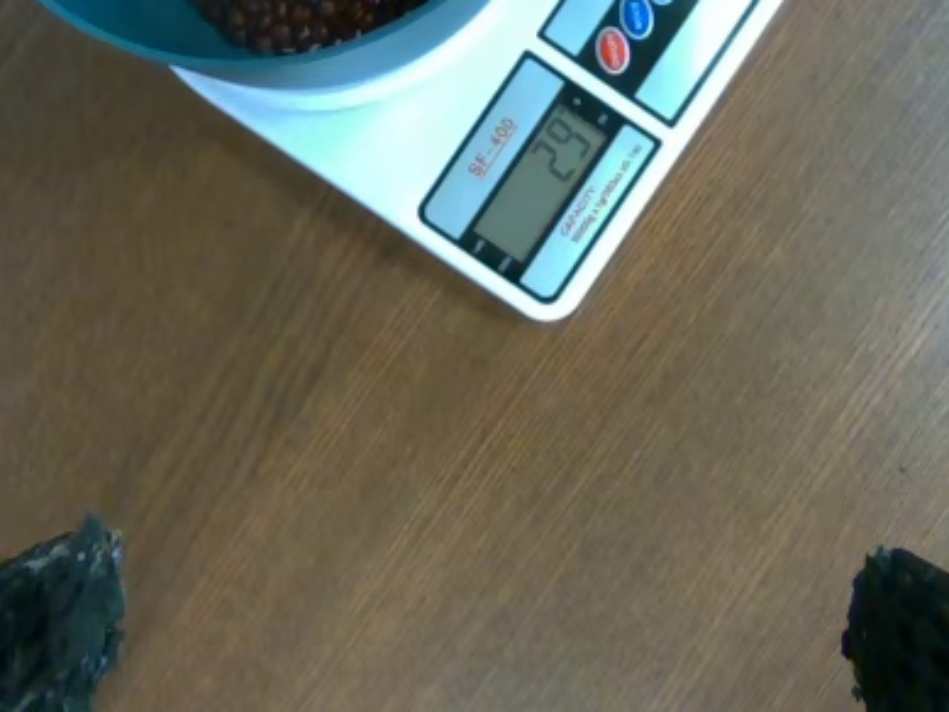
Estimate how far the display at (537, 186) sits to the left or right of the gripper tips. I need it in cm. For the display at (537, 186): 1.3 centimeters to the right.
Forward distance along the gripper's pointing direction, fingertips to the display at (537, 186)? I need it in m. About 0.188 meters, forward only.
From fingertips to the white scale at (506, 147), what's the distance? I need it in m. The white scale at (506, 147) is 0.194 meters away.
